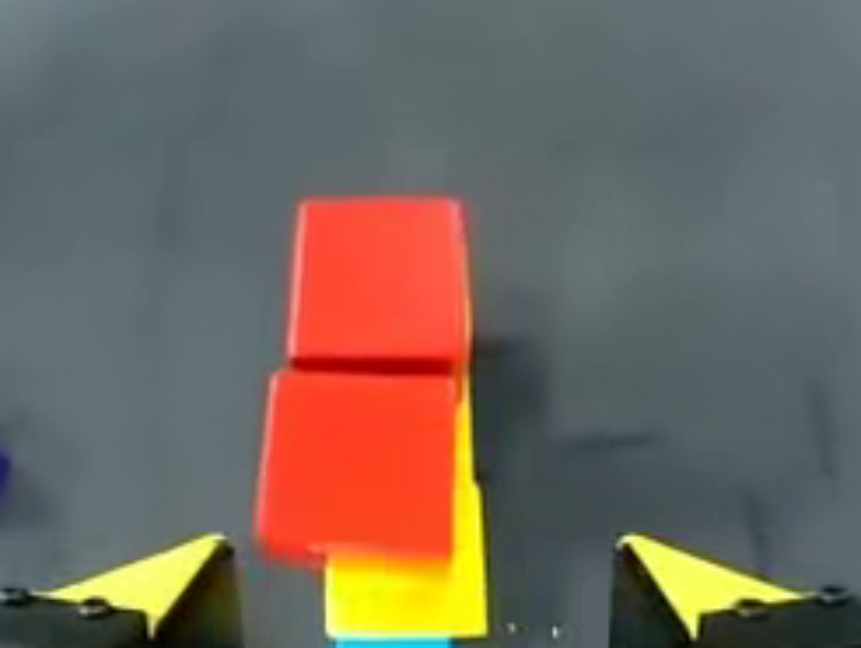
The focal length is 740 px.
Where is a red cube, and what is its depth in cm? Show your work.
Location: (376, 306)
Edge pixels: (297, 281), (468, 286)
Apparent size = √((468 − 297)² + (286 − 281)²) = 171 px
Actual size ≈ 2.9 cm
Distance = focal length × actual size ÷ apparent size = 740 × 2.9 ÷ 171 = 12.5 cm
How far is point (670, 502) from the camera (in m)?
0.22
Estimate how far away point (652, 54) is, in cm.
31.1
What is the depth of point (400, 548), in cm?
10.7
